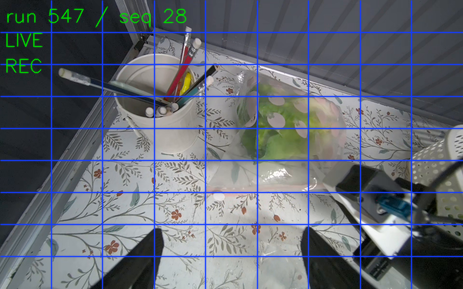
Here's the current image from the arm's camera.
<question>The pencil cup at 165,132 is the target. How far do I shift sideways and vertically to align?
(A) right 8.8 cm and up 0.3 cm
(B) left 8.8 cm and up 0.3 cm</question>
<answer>(B)</answer>
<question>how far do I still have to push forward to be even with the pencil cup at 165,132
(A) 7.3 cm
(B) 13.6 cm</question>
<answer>(B)</answer>
